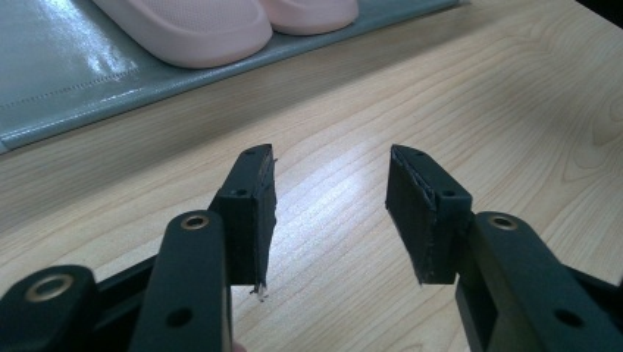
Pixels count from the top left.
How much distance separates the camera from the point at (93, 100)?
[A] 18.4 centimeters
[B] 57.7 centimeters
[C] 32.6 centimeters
A
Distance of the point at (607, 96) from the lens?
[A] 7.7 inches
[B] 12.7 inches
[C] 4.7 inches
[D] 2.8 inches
B
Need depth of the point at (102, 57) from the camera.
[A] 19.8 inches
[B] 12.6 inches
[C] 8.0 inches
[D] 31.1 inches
C
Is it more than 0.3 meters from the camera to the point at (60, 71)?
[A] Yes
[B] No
B
